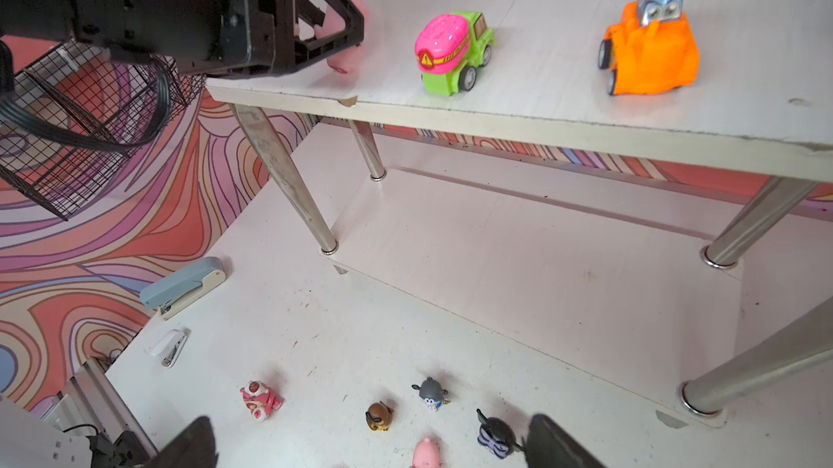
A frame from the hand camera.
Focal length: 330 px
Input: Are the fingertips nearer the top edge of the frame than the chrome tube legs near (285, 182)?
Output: No.
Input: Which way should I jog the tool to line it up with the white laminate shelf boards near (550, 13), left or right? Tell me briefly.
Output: Right for the white laminate shelf boards near (550, 13).
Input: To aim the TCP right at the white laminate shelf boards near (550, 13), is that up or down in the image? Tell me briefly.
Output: I'd say up.
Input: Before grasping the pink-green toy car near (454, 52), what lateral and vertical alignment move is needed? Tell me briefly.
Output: I'd say 0.046 m right and 0.096 m up.
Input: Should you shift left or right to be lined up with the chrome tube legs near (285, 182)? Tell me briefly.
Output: I'd say left.
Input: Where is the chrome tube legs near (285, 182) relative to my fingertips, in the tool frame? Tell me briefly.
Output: You'd move 0.111 m left, 0.035 m down and 0.355 m forward.
